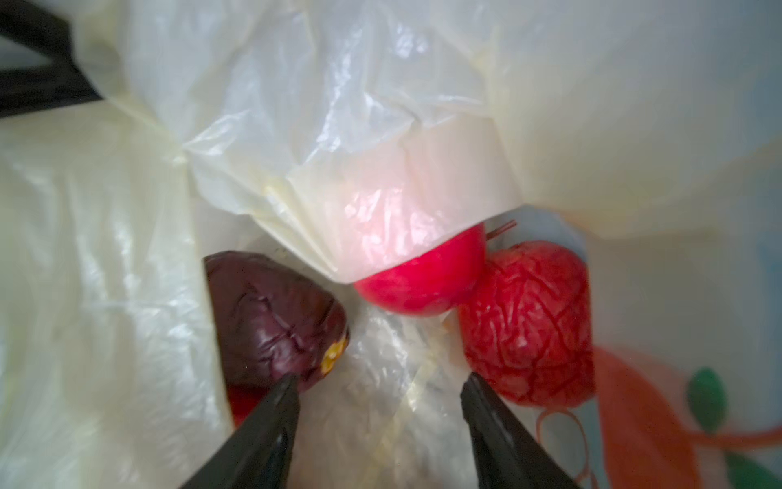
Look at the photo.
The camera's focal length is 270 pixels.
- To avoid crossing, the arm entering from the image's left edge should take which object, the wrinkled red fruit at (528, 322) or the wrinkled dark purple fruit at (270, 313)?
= the wrinkled dark purple fruit
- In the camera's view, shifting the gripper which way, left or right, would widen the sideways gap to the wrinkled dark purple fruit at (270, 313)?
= right
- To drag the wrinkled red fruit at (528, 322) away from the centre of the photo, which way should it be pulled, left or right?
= right
